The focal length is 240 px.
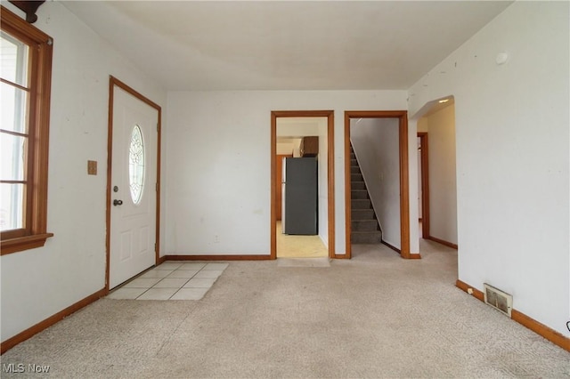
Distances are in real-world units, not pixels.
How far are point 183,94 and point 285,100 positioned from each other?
145cm

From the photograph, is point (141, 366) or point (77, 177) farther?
point (77, 177)

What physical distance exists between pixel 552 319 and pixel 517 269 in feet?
1.11

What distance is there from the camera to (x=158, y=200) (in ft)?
10.2

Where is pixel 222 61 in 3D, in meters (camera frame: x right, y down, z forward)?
(-0.68, -1.38, 2.54)

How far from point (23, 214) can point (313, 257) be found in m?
2.95

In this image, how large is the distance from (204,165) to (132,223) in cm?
116

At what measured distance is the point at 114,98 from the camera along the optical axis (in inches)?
91.2

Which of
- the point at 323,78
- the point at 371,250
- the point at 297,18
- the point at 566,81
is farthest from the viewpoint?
the point at 371,250

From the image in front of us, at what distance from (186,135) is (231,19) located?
1.85m

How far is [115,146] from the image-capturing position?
2334 millimetres

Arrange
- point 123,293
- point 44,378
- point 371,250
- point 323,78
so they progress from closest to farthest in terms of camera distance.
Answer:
point 44,378 < point 123,293 < point 323,78 < point 371,250

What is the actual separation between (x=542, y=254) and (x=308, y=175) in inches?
155

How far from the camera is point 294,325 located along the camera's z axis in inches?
65.4

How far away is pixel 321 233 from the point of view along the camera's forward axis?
15.4 feet

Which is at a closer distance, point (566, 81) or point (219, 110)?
point (566, 81)

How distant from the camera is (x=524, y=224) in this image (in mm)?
1672

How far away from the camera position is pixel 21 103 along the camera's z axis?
1.53 m

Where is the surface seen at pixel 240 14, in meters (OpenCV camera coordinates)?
(-0.35, -1.36, 1.83)

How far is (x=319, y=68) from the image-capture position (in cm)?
266

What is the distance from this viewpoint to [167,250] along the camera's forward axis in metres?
3.29

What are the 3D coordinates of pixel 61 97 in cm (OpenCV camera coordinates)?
(-168, -69, 177)

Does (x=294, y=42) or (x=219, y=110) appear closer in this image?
(x=294, y=42)
